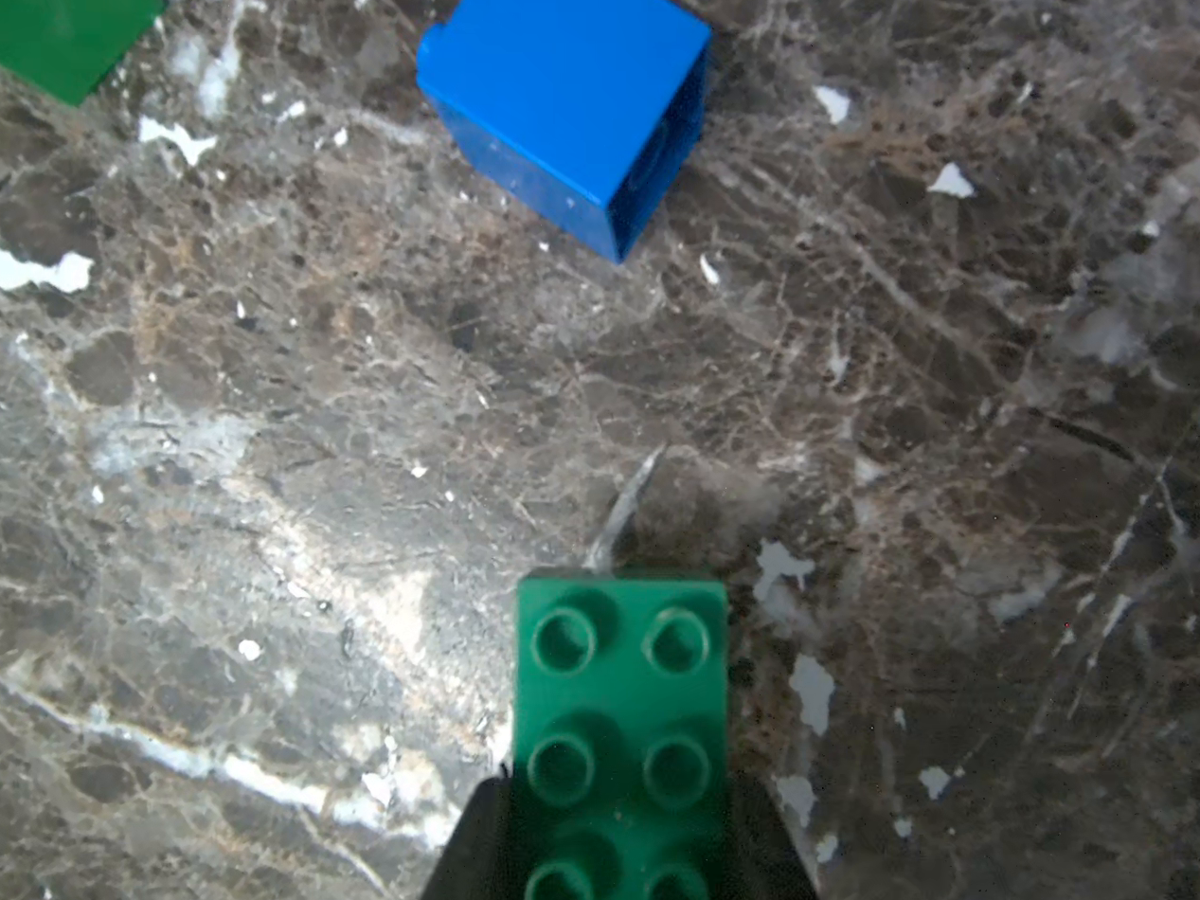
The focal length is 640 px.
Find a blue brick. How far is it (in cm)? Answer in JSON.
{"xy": [563, 63], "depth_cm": 10.3}
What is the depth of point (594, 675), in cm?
9.1
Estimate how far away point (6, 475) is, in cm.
14.6
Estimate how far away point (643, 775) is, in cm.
8.6
